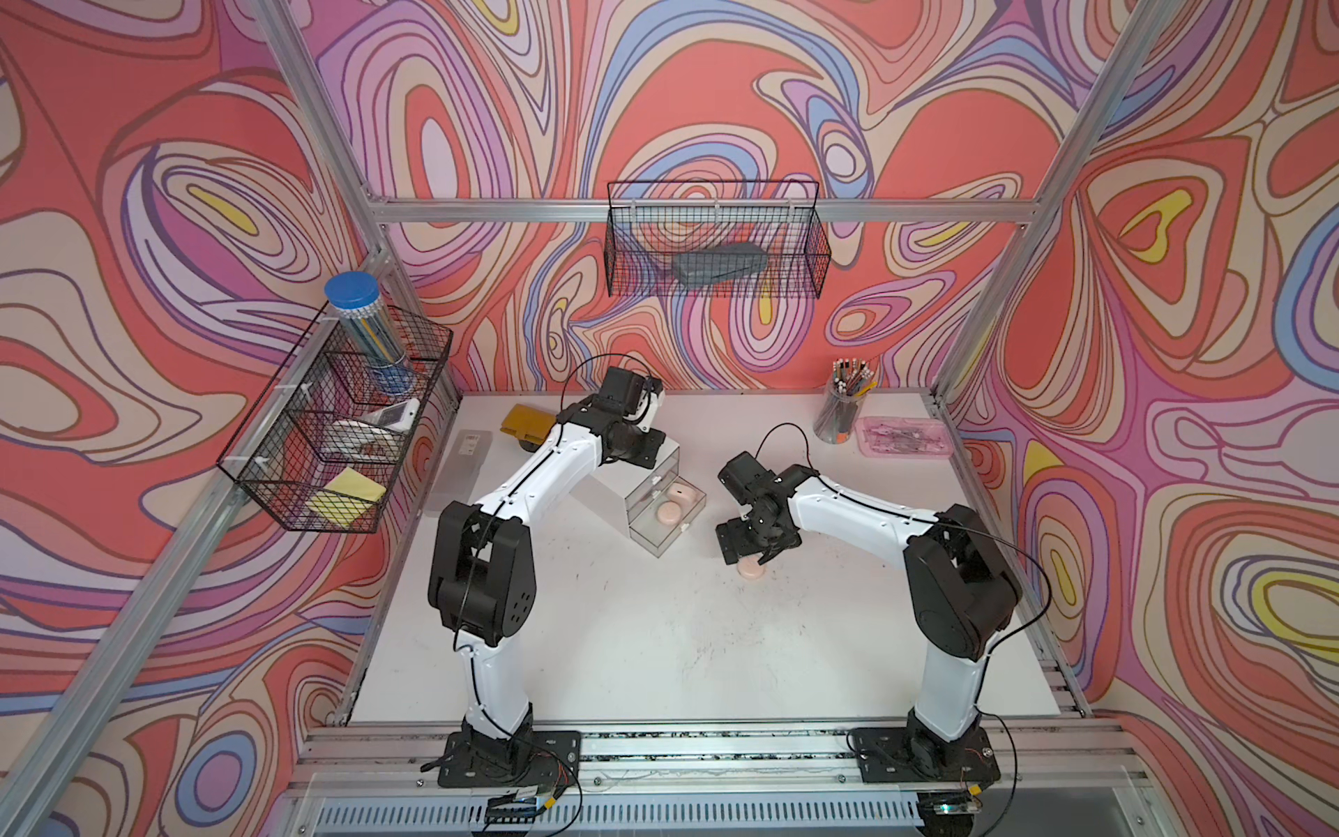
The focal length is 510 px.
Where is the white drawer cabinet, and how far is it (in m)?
(617, 486), 0.882 m
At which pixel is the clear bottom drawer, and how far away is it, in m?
(658, 513), 0.997 m
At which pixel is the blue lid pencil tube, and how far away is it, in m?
(356, 297), 0.709 m
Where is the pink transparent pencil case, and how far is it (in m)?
(877, 436), 1.139 m
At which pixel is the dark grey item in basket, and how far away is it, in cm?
(717, 261), 90.0 cm
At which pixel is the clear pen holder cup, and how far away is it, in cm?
(842, 402), 105.5 cm
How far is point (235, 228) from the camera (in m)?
0.65
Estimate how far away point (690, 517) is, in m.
0.98
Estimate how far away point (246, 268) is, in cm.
66.5
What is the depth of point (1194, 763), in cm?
66.6
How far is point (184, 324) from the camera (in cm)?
58.1
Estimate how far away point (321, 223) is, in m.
0.81
